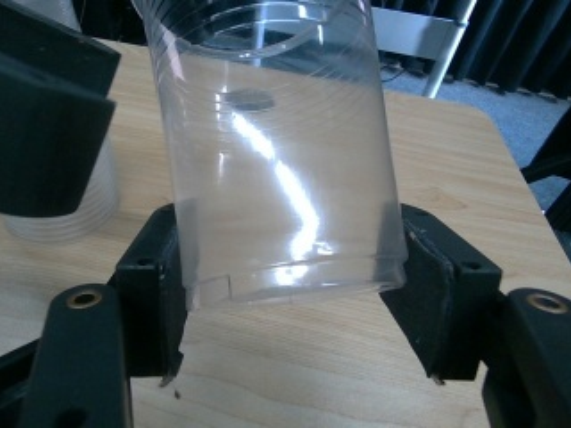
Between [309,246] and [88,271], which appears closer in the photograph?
[309,246]

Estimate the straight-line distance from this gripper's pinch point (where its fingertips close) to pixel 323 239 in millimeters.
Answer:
43

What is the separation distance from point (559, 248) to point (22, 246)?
352 millimetres

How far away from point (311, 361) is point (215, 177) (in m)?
0.14

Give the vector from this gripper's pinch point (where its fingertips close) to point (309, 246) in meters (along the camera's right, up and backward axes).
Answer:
(0.006, 0.003, 0.043)

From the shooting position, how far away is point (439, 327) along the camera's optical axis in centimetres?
7.7

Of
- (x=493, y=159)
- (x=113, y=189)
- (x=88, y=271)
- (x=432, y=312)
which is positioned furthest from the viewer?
(x=493, y=159)

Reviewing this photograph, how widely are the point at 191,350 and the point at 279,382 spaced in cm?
4.5

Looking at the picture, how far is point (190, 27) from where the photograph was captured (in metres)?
0.08

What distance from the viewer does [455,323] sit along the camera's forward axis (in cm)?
7.6

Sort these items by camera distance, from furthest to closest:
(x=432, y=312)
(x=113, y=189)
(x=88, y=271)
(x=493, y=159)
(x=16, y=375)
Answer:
(x=493, y=159) → (x=113, y=189) → (x=88, y=271) → (x=432, y=312) → (x=16, y=375)

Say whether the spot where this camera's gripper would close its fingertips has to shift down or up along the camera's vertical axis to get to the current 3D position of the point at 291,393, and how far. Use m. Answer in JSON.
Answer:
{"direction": "down", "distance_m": 0.075}

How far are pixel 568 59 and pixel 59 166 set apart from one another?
2.40m

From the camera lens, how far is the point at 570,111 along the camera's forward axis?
1150 mm

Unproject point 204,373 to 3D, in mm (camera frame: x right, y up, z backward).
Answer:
(-38, -75, -179)

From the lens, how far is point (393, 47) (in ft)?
5.22

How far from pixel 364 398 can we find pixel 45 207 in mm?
170

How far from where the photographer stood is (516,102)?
1.97m

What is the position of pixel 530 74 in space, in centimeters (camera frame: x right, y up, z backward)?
(118.0, 67.8, -198.4)

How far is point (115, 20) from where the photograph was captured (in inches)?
58.93

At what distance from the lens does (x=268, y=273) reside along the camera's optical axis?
6.8 centimetres

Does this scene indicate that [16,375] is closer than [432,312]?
Yes

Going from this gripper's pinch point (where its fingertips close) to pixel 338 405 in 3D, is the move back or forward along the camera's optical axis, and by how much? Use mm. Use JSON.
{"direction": "forward", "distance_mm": 68}

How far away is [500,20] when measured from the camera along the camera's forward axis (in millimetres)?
1867

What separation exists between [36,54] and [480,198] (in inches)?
12.17

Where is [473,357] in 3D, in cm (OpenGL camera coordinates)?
(3.7, -2.8, -7.9)

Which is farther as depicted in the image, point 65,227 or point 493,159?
point 493,159
